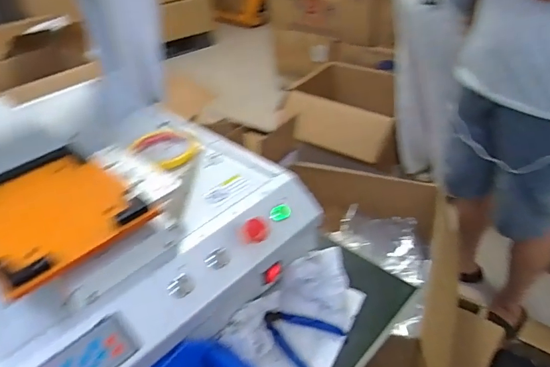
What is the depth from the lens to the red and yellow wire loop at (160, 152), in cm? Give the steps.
Edges: (128, 147), (200, 148)
Real size across the line of sight ~ 10.4 cm
Size in pixels = sqrt((200 - 128)**2 + (148 - 147)**2) = 72 px
Focal length ~ 440 px
Depth = focal length * real size / size in pixels = 440 * 10.4 / 72 = 63.6 cm
